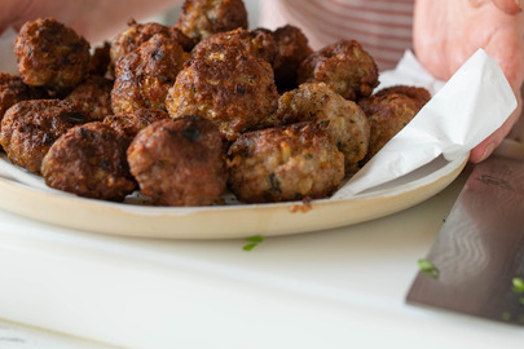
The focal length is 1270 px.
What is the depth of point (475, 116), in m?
0.65
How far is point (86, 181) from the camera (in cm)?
59.7
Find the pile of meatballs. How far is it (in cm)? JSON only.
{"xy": [189, 110], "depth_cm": 64.2}
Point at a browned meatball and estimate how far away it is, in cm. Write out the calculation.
Location: (285, 164)
Opposite edges: (228, 169), (343, 159)
Size in pixels = √((343 − 228)² + (169 − 159)²) = 115 px
Real size ≈ 5.5 cm
Depth = focal length × real size / size in pixels = 1270 × 5.5 / 115 = 60.7 cm
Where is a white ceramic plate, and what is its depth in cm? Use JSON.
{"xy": [196, 217], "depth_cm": 58.1}
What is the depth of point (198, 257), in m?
0.59
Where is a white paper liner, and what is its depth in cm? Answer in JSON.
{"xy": [401, 157], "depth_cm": 64.2}
